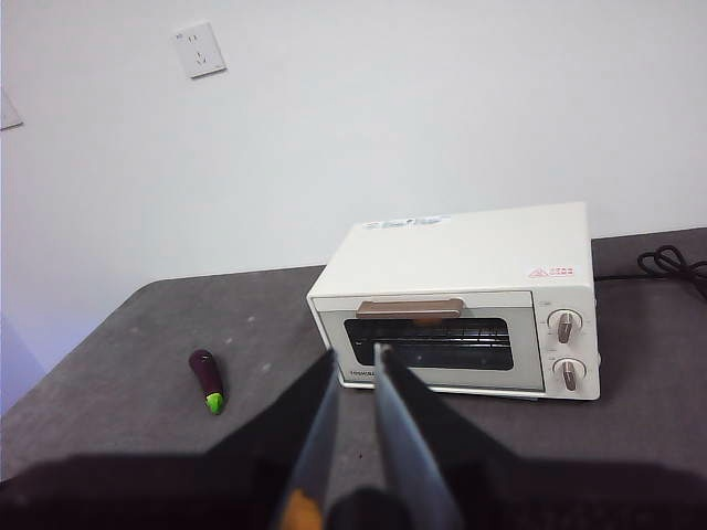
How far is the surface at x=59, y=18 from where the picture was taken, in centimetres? 98.9 centimetres
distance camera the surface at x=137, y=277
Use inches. 52.7 inches
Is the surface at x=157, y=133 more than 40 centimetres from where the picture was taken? yes
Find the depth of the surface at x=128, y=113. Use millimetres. 1073 millimetres
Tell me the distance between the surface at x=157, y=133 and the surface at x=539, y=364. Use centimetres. 90.8 centimetres
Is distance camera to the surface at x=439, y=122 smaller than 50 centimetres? no
